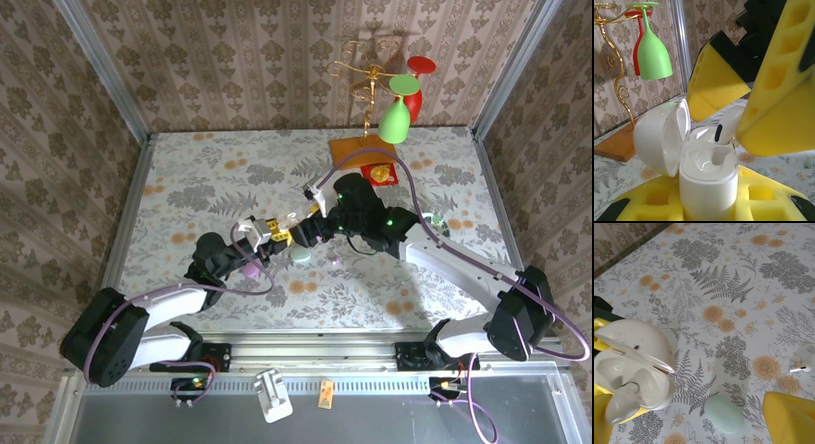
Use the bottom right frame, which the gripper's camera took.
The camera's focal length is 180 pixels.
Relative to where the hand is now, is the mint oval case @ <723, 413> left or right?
It's right for the mint oval case @ <723, 413>.
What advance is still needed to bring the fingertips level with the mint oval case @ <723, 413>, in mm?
Around 119 millimeters forward.
